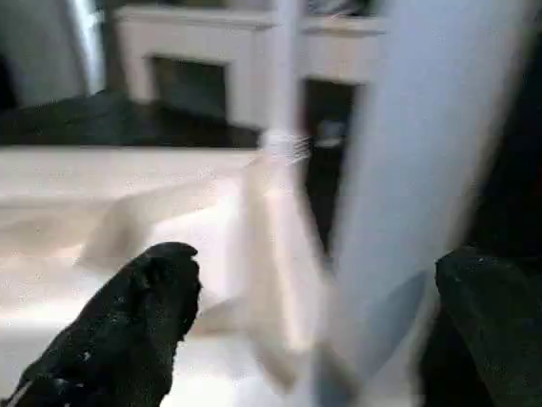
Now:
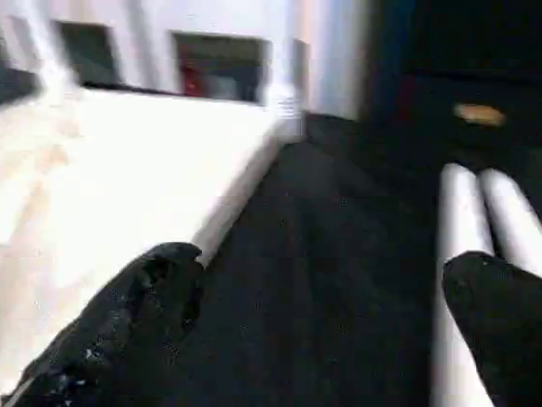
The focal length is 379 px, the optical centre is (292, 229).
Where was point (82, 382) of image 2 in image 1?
on the gripper
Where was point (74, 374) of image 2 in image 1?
on the gripper
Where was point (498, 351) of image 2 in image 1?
on the gripper
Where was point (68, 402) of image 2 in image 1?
on the gripper
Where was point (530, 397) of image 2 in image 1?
on the gripper
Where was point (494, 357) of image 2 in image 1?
on the gripper
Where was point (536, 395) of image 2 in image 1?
on the gripper
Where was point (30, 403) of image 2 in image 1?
on the gripper
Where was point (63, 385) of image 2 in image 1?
on the gripper
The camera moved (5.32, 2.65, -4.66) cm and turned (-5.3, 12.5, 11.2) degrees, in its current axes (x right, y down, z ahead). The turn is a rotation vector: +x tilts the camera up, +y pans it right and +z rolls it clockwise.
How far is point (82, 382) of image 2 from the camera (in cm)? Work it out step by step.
Match in image 1: it moves with the camera, so can't triangulate
Depth ≈ 5.6 cm
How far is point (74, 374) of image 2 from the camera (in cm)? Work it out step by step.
Match in image 1: it moves with the camera, so can't triangulate
Depth ≈ 5.6 cm
